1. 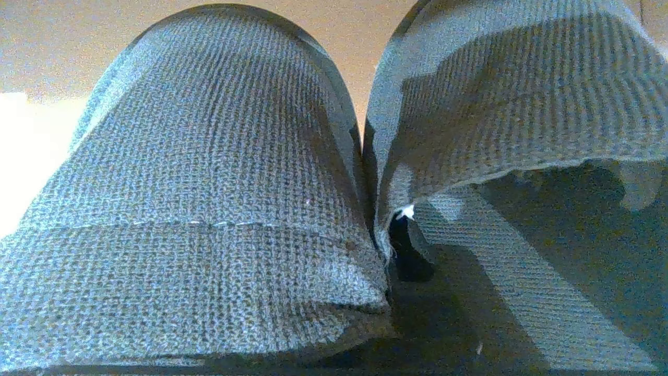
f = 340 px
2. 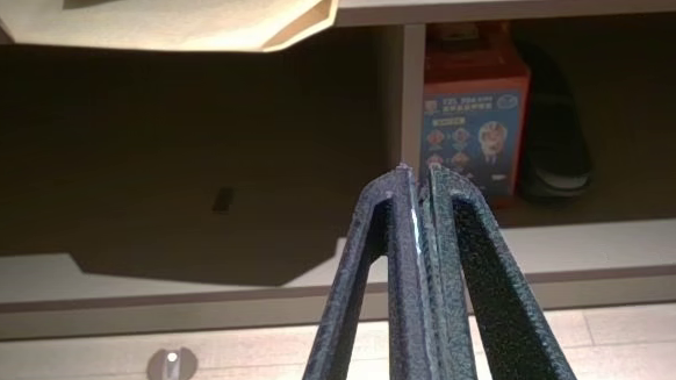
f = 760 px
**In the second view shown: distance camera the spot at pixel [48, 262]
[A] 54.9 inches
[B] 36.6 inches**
B

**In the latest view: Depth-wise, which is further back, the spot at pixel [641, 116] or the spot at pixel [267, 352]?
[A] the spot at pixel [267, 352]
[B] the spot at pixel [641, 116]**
B

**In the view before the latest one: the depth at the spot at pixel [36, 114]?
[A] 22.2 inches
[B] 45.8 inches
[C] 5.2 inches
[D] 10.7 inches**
D

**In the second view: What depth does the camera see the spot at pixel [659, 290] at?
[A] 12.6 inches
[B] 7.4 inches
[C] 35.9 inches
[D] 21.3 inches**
C

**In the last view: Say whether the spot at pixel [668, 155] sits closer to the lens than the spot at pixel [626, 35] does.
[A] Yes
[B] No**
A

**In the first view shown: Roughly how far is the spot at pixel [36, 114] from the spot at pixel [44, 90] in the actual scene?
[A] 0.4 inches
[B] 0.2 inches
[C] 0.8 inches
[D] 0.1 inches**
C

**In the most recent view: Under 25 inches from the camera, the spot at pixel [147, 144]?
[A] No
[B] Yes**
A

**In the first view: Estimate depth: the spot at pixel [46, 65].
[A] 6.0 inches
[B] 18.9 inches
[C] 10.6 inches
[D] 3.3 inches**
C

